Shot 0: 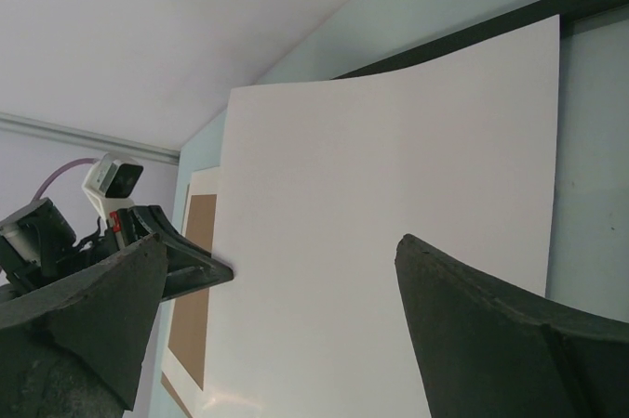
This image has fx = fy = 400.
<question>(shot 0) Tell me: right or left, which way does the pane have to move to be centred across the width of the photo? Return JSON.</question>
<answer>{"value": "left"}</answer>
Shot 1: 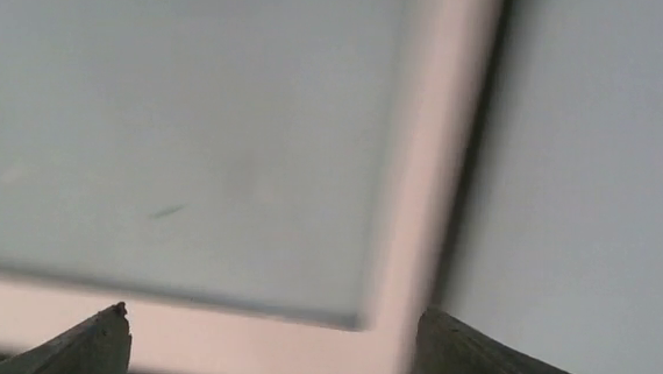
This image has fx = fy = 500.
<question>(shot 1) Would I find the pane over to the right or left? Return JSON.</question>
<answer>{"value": "left"}</answer>
